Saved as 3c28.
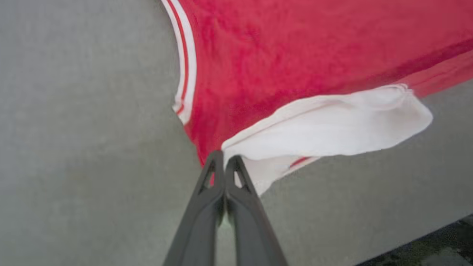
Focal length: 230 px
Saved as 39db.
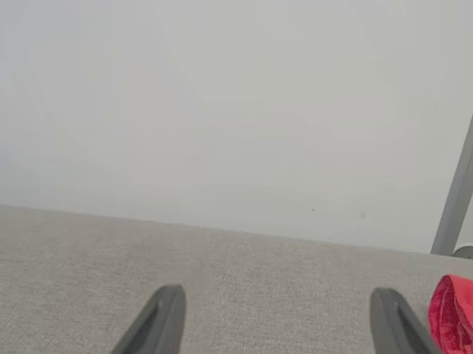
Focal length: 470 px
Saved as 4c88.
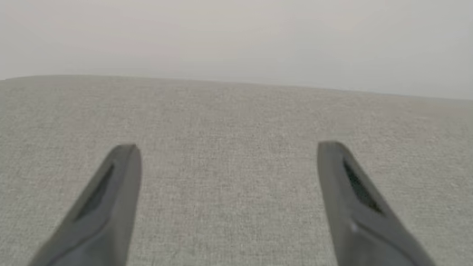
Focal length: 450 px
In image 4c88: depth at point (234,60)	0.63 metres.
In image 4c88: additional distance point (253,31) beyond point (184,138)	0.26 metres.
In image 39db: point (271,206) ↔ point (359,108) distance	0.16 metres.
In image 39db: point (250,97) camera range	0.56 metres.
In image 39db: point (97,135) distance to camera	0.59 metres.
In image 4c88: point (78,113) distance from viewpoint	0.37 metres.
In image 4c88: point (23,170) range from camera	0.32 metres.
